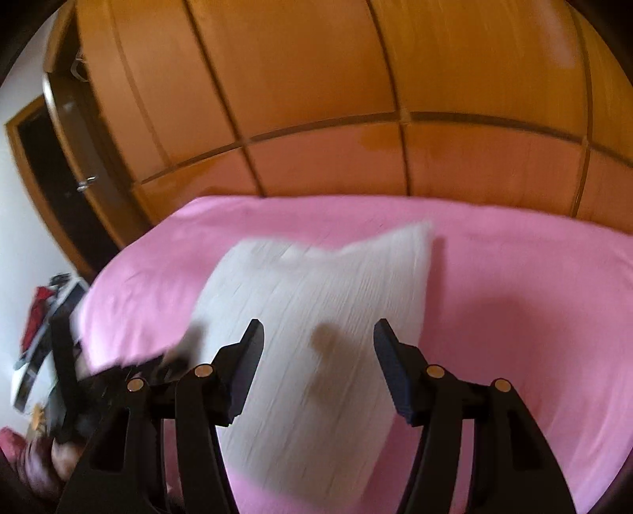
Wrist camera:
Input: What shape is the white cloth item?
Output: It is roughly rectangular, with a slightly dipped top edge.
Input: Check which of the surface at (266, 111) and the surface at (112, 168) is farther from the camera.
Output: The surface at (112, 168).
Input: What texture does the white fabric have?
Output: Ribbed, with thin lines
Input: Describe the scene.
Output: A white ribbed cloth item lies on a pink fabric surface, with two black gripper fingers in front of it. Behind it is a glossy orange-brown paneled surface with dark grooves. On the left are an open door, a pale wall and part of a hand near another dark device.
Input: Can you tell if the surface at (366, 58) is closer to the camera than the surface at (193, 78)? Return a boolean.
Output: True
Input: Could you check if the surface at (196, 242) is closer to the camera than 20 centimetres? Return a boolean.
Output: False
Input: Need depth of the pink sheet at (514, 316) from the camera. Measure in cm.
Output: About 19.6 centimetres.
